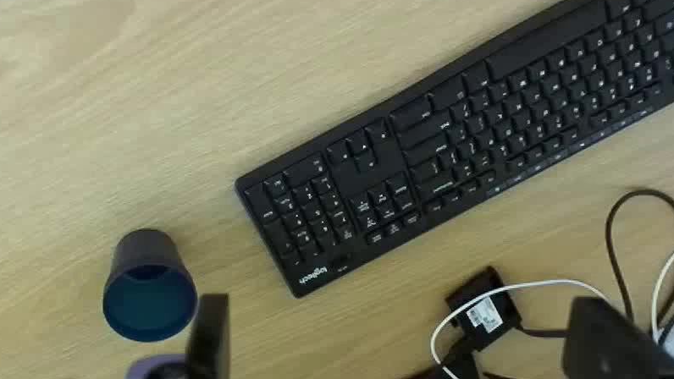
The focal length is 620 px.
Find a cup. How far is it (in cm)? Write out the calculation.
Position in the image: (150, 286)
Edges: (149, 228), (149, 342)
Span in the image = 342 - 228 = 114 px
Real span: about 10.0 cm
Depth = focal length * real span / span in the image = 620 * 10.0 / 114 = 54.4 cm
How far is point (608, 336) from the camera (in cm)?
14.0
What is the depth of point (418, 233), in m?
0.616
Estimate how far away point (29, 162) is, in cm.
50.9
